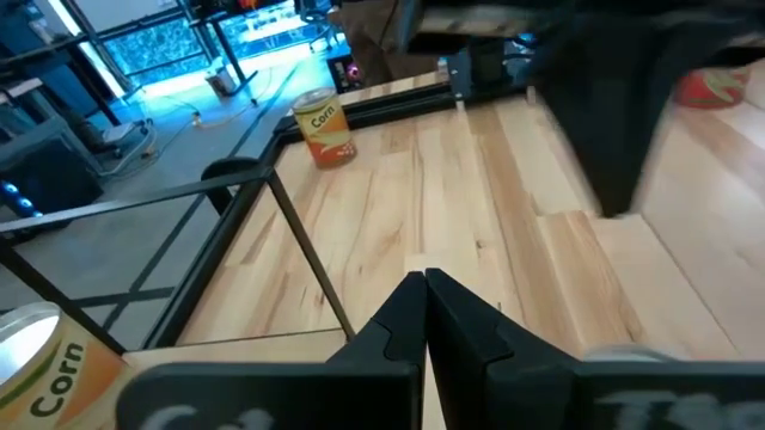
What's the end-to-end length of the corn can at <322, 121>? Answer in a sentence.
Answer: The estimate for the length of the corn can at <322, 121> is 4.3 in.
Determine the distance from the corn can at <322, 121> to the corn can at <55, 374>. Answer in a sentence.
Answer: Between the corn can at <322, 121> and the corn can at <55, 374>, the distance is 15.9 in.
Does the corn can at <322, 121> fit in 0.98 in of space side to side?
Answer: No
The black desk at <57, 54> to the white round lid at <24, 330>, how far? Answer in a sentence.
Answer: The segment joining the black desk at <57, 54> and the white round lid at <24, 330> has a length of 170.8 in.
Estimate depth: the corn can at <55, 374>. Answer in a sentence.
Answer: The camera depth at the corn can at <55, 374> is 7.8 in.
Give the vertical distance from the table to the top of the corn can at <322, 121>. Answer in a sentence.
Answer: The top of the corn can at <322, 121> is 3.9 in above the table.
